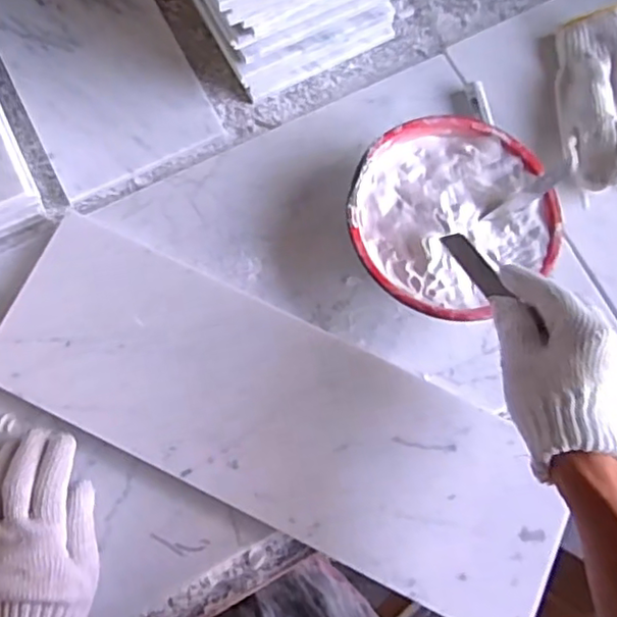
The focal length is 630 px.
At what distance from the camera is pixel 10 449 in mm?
455

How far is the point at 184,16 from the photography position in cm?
59.6

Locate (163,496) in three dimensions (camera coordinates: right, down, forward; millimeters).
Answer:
(-115, 145, 489)

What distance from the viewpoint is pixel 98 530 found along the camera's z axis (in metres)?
0.475

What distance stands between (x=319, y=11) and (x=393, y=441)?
35.2 cm

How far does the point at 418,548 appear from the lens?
497 millimetres

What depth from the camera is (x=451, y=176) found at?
53.7cm

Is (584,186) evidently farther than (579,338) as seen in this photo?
Yes

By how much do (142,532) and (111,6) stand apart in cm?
46.8

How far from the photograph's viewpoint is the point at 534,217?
53.1 cm

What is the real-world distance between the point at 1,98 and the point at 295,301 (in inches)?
12.91

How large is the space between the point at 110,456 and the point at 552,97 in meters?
0.502

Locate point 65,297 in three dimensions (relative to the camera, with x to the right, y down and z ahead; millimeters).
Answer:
(-198, -9, 493)

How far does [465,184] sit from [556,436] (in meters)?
0.232

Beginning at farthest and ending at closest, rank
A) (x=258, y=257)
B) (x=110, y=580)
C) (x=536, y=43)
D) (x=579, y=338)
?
(x=536, y=43) > (x=258, y=257) > (x=110, y=580) > (x=579, y=338)

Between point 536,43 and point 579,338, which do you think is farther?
point 536,43

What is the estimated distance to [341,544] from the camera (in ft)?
1.598

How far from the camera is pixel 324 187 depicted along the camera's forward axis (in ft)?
1.836

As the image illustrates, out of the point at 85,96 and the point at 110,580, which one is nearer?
the point at 110,580

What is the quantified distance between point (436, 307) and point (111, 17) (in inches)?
15.62

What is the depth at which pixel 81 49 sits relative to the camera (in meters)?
0.558

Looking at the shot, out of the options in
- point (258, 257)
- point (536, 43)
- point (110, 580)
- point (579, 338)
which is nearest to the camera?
point (579, 338)

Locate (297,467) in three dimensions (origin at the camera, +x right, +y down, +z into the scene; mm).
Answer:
(-11, 121, 492)
